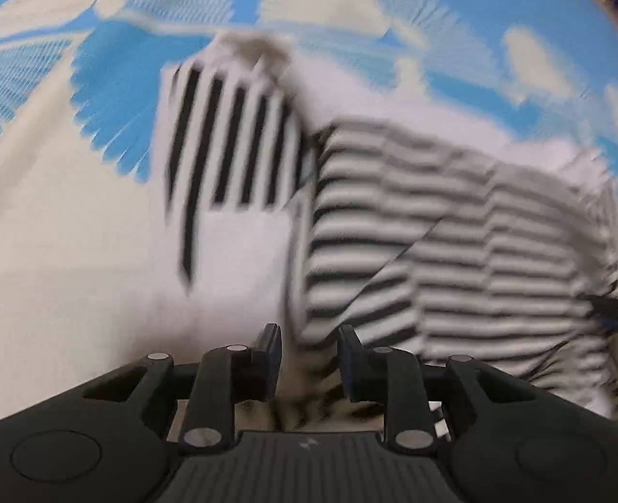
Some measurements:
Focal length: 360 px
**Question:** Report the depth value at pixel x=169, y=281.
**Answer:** Its depth is about 178 mm.

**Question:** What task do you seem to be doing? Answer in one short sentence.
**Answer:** I seem to be handling a striped piece of cloth, perhaps to fold or pick it up.

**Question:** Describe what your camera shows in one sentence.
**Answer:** A black-and-white striped piece of cloth lies crumpled on a cream and blue patterned fabric, with the black fingers of my gripper in front of it.

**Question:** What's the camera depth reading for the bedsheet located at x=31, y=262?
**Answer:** Depth: 159 mm.

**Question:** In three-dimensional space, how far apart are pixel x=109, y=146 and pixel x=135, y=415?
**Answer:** I get 180 mm.

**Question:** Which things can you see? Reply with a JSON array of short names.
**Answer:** ["black-and-white striped cloth", "cream and blue patterned fabric", "black gripper"]

